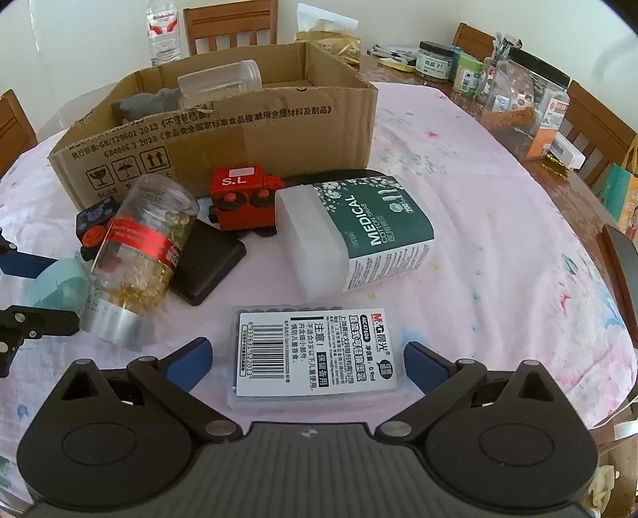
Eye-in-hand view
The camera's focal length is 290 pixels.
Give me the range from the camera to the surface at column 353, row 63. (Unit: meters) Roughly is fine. 0.47 m
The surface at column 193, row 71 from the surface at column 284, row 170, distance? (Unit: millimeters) 260 mm
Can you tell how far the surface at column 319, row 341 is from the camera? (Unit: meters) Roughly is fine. 0.14 m
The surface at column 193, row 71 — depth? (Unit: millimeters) 313 mm
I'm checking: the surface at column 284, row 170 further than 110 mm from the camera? yes
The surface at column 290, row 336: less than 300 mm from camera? yes
